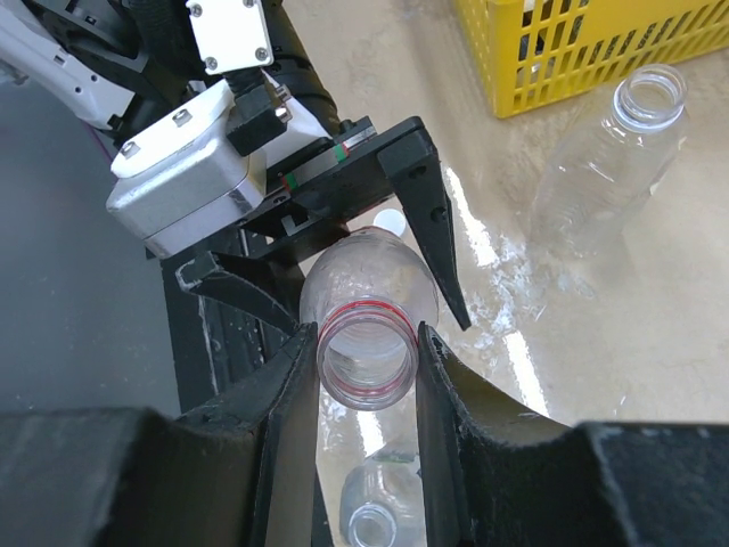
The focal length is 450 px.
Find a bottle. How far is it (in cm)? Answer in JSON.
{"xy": [606, 168], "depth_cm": 31.7}
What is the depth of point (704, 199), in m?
0.47
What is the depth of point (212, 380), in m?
0.52
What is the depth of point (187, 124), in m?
0.13
